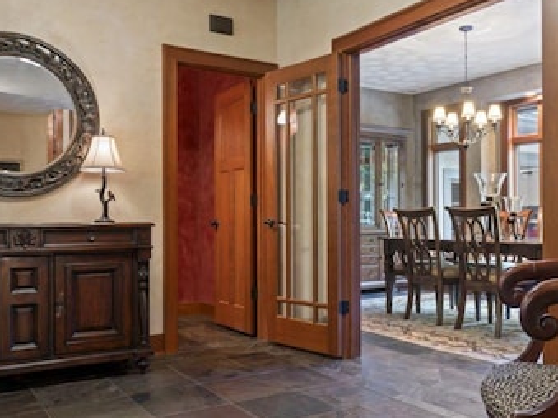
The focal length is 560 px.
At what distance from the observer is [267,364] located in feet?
12.1

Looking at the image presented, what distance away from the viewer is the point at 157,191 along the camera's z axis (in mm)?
4063

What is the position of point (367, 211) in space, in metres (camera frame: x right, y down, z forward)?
(1.26, 0.04, 7.85)

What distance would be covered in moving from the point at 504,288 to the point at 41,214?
9.61 feet

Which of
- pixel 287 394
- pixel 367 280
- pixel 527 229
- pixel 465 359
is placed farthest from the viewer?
pixel 367 280

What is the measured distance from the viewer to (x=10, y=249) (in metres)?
3.17

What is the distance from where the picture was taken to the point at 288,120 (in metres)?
4.36

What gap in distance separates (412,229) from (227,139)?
1.93 metres

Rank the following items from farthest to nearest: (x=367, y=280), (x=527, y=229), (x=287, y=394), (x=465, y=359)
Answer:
(x=367, y=280), (x=527, y=229), (x=465, y=359), (x=287, y=394)

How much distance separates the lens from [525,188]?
703 centimetres

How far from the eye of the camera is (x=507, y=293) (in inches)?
74.0

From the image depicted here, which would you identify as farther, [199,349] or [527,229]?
[527,229]

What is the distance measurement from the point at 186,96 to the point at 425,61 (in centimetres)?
278

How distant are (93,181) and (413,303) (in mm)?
3872

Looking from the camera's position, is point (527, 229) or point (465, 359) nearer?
point (465, 359)

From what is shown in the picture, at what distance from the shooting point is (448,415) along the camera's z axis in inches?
103

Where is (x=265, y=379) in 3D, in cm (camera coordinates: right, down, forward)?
(-7, 102, 333)

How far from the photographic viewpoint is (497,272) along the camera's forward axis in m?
4.43

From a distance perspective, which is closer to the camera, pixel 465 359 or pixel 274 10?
pixel 465 359

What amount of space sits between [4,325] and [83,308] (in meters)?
0.42

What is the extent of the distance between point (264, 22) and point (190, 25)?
2.11 ft

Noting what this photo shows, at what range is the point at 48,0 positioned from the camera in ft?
12.3

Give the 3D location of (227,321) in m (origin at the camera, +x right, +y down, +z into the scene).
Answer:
(-0.44, 1.00, 4.97)
